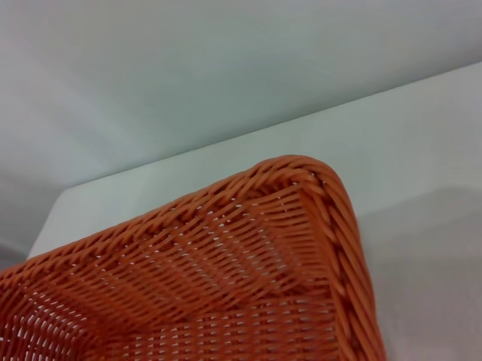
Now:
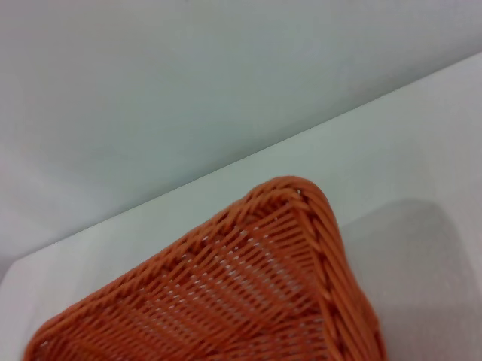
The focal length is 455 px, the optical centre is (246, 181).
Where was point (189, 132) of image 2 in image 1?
[251, 85]
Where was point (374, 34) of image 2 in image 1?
[467, 0]
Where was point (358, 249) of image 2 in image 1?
[423, 226]
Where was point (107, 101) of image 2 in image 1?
[172, 47]
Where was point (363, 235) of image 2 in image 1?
[429, 213]
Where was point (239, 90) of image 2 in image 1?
[310, 46]
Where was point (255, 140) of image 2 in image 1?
[318, 98]
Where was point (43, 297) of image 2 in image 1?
[92, 228]
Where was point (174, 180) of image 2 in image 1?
[228, 130]
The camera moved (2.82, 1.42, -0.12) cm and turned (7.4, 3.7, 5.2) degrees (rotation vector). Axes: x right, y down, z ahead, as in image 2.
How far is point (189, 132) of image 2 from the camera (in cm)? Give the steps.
Match in image 1: (251, 85)
Lens distortion: small
Without the rotation = (251, 85) rotated by (-7.4, -3.7, -5.2) degrees = (216, 146)
Shift in x = 216 - 189 = 27 px
Pixels from centre = 216 - 246 = -30 px
Depth = (focal length * move right - pixels from centre * move ahead) / shift = (455 * 2.82 - (-30) * (-0.12)) / 27 = (1283.1 - 3.6) / 27 = 1279.5 / 27 = 47.4 cm
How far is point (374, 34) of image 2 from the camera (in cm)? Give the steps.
Match in image 1: (467, 0)
Lens distortion: small
Without the rotation = (467, 0) rotated by (-7.4, -3.7, -5.2) degrees = (410, 52)
Shift in x = 410 - 374 = 36 px
Pixels from centre = 410 - 246 = 164 px
Depth = (focal length * move right - pixels from centre * move ahead) / shift = (455 * 2.82 - 164 * (-0.12)) / 36 = (1283.1 - (-19.68)) / 36 = 1302.78 / 36 = 36.2 cm
